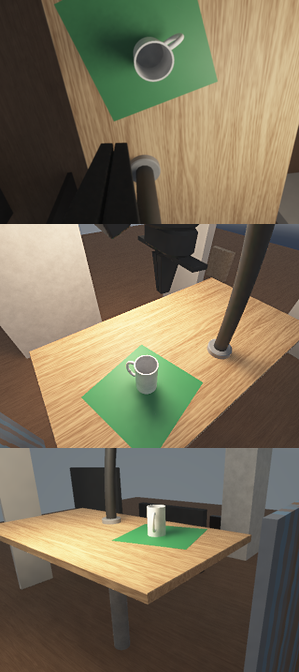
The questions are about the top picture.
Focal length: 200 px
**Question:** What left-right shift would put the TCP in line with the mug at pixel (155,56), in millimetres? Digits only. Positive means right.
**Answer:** 66

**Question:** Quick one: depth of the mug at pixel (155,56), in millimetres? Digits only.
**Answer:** 446

